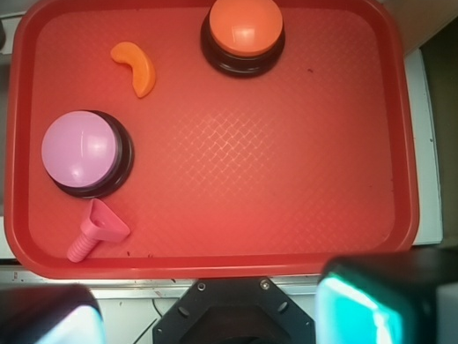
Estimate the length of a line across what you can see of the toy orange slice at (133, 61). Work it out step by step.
Physical size ≈ 5.8 cm
Edges: (120, 42), (151, 89)
Apparent size = √((151 − 120)² + (89 − 42)²) = 56 px
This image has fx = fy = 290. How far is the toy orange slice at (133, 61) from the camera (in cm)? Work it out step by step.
Distance from the camera = focal length × physical size ÷ apparent size = 290 × 5.8 ÷ 56 = 30.0 cm
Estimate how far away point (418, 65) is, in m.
0.30
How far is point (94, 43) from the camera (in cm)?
29.6
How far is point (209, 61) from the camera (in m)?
0.29
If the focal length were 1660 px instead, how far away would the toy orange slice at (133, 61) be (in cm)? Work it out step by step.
Distance from the camera = focal length × physical size ÷ apparent size = 1660 × 5.8 ÷ 56 = 171.9 cm
